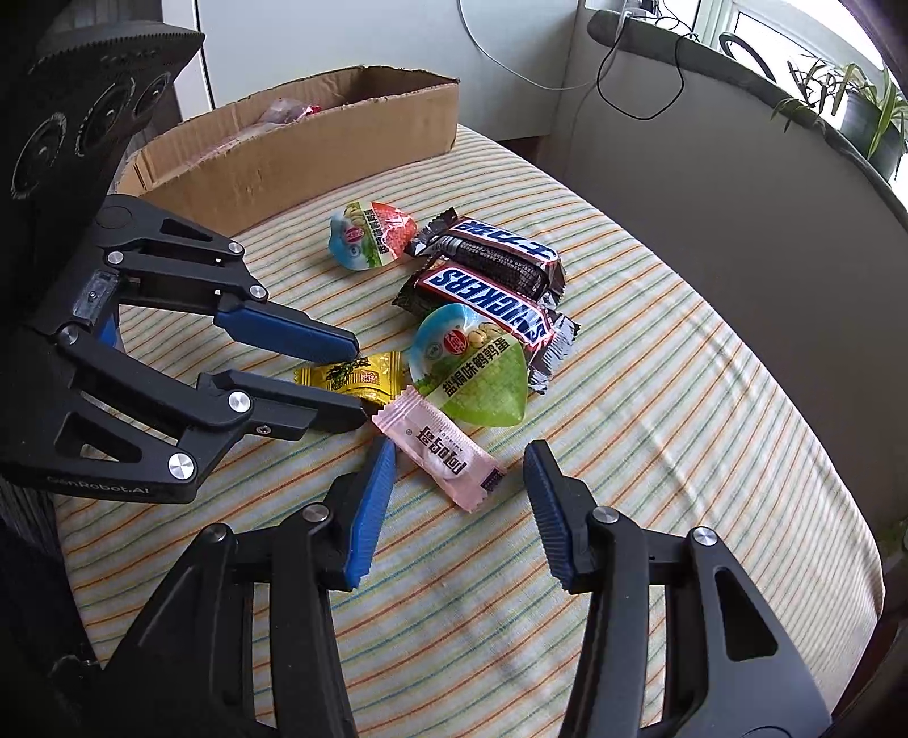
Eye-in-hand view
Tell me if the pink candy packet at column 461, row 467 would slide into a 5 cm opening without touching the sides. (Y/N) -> Y
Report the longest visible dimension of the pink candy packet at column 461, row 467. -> The longest side of the pink candy packet at column 461, row 467 is approximately 4.8 cm.
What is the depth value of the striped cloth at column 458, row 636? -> Seen from the camera, the striped cloth at column 458, row 636 lies at a depth of 8.9 cm.
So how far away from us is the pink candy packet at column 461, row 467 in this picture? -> In this image, the depth of the pink candy packet at column 461, row 467 is roughly 12.0 cm.
